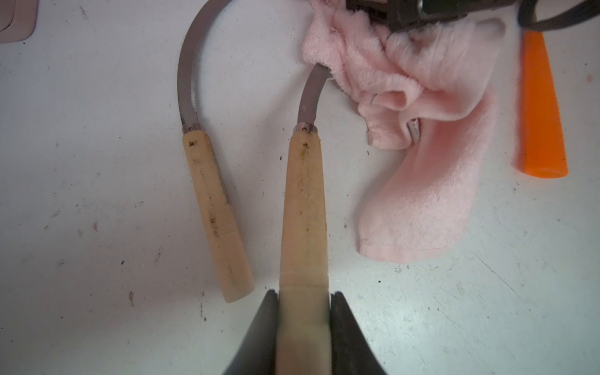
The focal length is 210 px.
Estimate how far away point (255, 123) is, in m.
0.191
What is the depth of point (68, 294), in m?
0.165
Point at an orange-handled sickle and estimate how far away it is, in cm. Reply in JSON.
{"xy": [542, 142], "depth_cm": 18.4}
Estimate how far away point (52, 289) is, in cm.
16.6
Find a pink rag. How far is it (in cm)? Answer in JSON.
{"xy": [417, 73], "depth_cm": 13.2}
